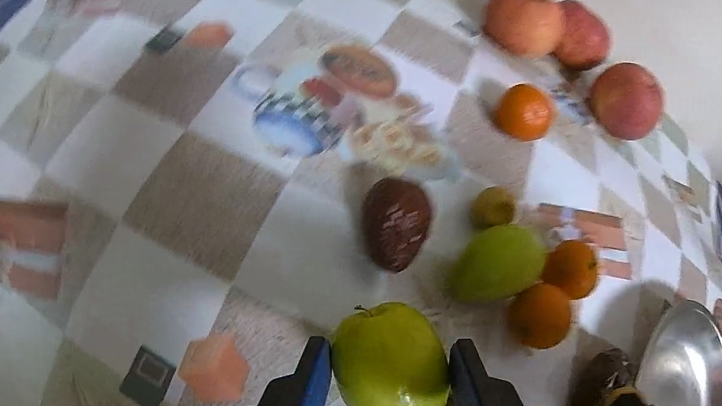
Measured across, the dark wrinkled fruit seen at [398, 215] comes to 0.03 m.
The distance between the lens and the peach-coloured apple seen at [522, 19] is 0.25 m.
The nearer to the camera, of the green apple seen at [387, 351] and the dark wrinkled fruit seen at [398, 215], is the green apple.
